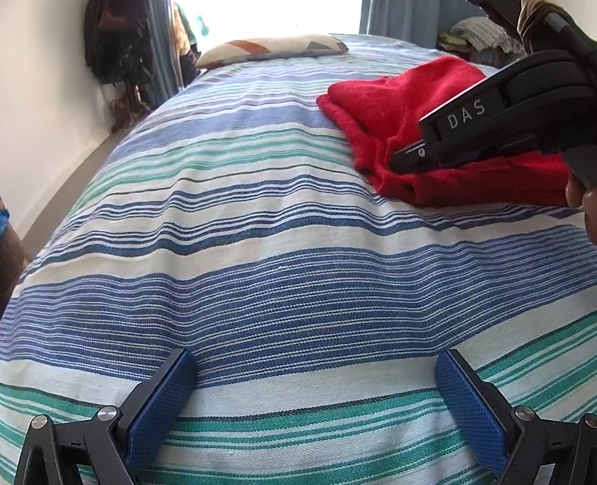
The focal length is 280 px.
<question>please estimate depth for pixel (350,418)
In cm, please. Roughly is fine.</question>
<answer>about 7 centimetres</answer>
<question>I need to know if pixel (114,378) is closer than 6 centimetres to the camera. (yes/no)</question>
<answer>no</answer>
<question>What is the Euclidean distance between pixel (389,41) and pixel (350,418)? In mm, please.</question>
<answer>about 1497 millimetres</answer>
